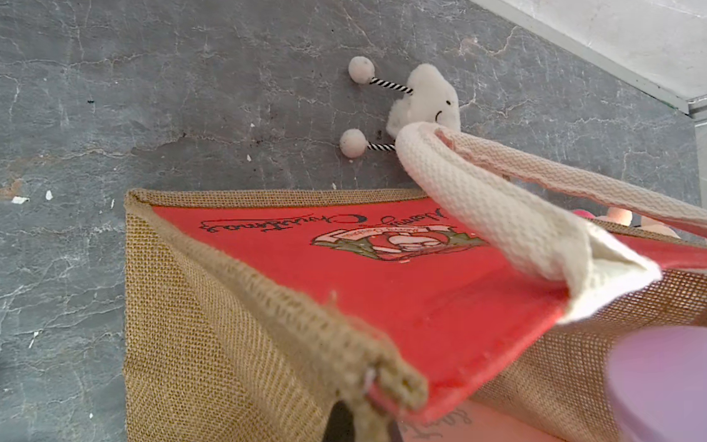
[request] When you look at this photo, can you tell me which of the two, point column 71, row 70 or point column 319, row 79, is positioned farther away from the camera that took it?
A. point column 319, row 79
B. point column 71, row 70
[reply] A
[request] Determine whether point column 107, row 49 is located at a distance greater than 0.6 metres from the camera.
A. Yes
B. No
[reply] B
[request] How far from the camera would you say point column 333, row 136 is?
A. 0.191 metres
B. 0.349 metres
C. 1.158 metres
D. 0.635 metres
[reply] B
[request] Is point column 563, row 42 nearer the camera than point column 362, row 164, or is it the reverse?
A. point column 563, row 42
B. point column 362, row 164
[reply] B
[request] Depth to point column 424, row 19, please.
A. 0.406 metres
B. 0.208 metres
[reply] A
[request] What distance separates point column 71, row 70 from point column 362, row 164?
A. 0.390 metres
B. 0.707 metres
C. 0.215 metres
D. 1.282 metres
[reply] C
